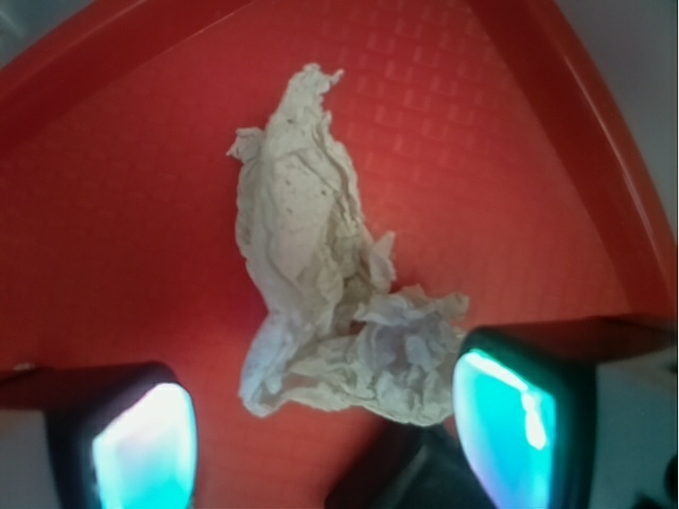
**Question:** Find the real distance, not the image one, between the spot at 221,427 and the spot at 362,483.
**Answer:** 4.7 centimeters.

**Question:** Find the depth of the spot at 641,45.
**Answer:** 11.4 centimeters.

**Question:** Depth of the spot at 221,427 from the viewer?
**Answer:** 11.0 centimeters.

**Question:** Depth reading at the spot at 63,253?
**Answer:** 10.6 centimeters.

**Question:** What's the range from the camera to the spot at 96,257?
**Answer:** 10.7 centimeters.

